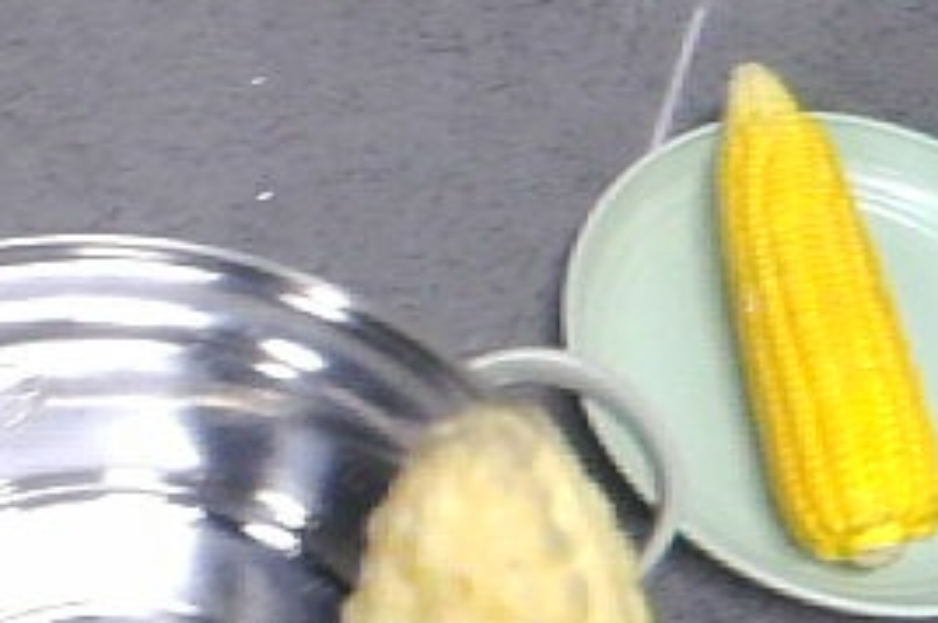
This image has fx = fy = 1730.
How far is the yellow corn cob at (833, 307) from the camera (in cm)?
52.6
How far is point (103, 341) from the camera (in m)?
0.402
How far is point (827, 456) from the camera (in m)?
0.513
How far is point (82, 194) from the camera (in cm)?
57.3
